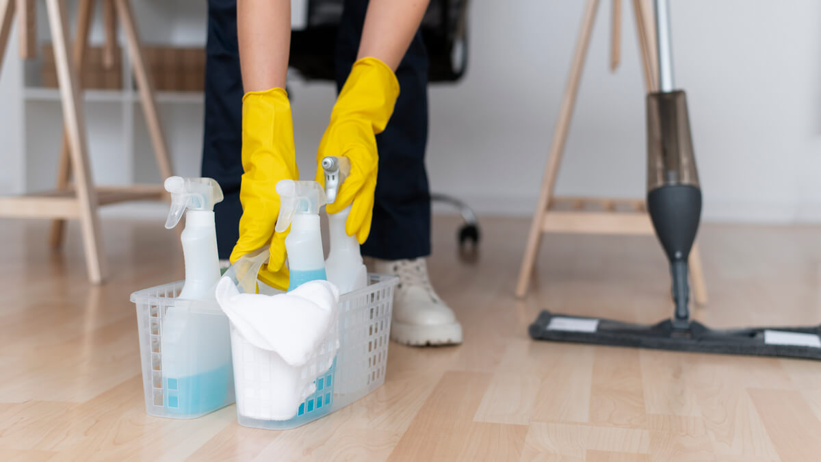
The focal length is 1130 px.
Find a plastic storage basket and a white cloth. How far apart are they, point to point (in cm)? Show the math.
Plastic storage basket: pixel (323, 367), depth ≈ 128.9 cm
White cloth: pixel (280, 344), depth ≈ 121.3 cm
Gap across the image ≈ 5.2 cm
Depth gap = 128.9 - 121.3 = 7.6 cm
Distance = sqrt(gap across the image^2 + depth gap^2) = sqrt(5.2^2 + 7.6^2) = 9.2 cm
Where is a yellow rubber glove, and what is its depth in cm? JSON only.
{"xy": [265, 178], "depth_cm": 141.8}
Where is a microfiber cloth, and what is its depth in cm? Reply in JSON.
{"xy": [283, 318], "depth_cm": 121.5}
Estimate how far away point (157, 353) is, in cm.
131.3
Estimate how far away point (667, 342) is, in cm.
167.2
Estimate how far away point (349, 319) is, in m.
1.364
